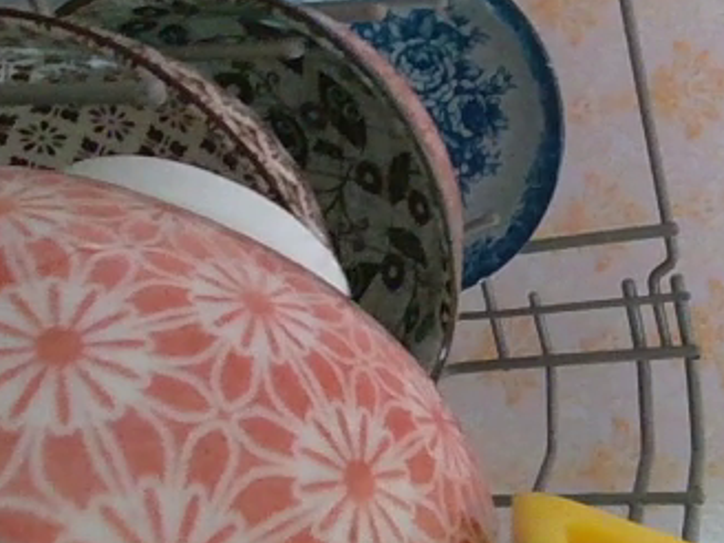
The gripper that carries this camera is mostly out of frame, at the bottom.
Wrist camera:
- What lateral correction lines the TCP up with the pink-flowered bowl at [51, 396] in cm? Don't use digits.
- three centimetres to the left
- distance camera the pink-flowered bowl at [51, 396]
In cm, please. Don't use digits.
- six centimetres
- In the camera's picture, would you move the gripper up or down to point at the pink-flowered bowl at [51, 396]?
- up
